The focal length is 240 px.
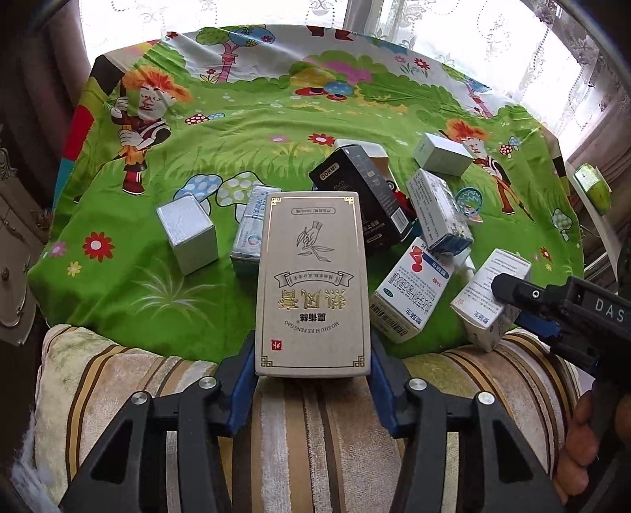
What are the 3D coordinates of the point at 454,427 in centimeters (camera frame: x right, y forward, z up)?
(4.9, 6.0, -5.3)

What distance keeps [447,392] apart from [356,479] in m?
0.07

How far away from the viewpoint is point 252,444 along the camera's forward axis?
83 mm

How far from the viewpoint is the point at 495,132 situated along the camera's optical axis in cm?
36.2

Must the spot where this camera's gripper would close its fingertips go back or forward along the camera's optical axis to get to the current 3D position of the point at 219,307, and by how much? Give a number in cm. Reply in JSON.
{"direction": "forward", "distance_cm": 4.0}

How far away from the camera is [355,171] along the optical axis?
16.1 centimetres

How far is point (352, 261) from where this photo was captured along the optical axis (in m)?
0.11

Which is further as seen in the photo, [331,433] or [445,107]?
[445,107]

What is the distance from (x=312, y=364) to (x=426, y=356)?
0.10 meters

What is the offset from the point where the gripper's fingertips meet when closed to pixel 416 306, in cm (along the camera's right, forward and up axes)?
(7.0, 1.9, 1.2)

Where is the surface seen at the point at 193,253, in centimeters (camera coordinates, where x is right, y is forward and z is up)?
(-8.6, 16.4, 1.4)

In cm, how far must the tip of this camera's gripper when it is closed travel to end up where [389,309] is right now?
5.5

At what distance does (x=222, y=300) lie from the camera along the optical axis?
0.570 ft

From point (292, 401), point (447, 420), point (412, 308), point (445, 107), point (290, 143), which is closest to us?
point (447, 420)

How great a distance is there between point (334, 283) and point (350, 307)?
0.043ft

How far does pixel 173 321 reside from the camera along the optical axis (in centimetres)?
15.7

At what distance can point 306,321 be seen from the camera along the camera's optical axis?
0.10 meters

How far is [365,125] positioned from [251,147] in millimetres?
187

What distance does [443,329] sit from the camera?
18.7 centimetres

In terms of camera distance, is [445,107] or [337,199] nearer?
[337,199]

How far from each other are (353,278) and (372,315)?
0.07m

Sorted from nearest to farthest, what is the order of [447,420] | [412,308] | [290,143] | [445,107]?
1. [447,420]
2. [412,308]
3. [290,143]
4. [445,107]

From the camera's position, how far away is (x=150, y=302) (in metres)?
0.16

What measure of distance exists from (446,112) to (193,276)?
0.56 meters

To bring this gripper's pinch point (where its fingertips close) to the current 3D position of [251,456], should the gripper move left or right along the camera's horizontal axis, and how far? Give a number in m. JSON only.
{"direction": "left", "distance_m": 0.025}

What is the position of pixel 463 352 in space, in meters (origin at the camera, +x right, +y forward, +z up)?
(0.118, 0.154, -0.062)

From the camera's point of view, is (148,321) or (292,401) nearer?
(292,401)
